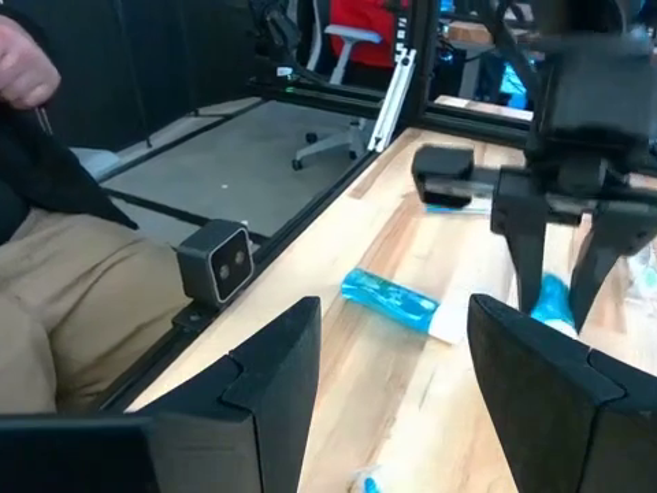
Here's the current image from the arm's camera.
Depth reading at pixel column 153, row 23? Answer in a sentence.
The camera depth at pixel column 153, row 23 is 244.3cm.
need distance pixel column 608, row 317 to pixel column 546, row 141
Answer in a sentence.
The straight-line distance between pixel column 608, row 317 and pixel column 546, row 141 is 18.3cm.
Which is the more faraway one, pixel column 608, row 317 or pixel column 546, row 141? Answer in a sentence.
Between pixel column 608, row 317 and pixel column 546, row 141, the object deeper in the scene is pixel column 608, row 317.
